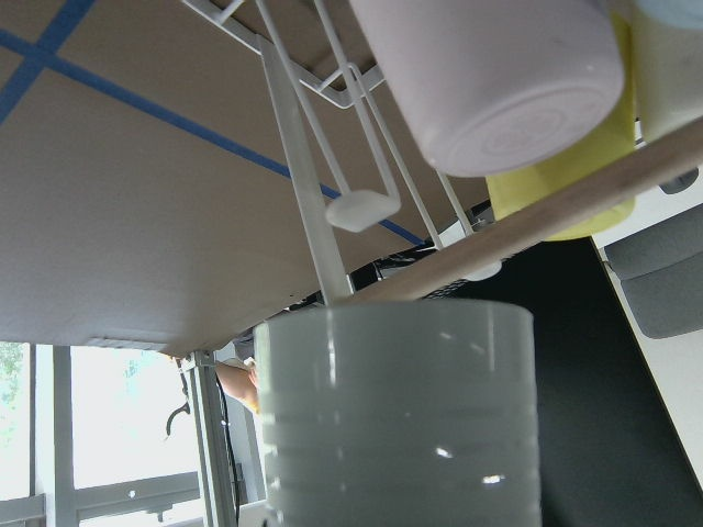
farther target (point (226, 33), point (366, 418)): Point (226, 33)
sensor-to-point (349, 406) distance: 9 centimetres
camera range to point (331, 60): 32 centimetres
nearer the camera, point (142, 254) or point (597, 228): Point (597, 228)
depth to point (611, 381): 52 centimetres
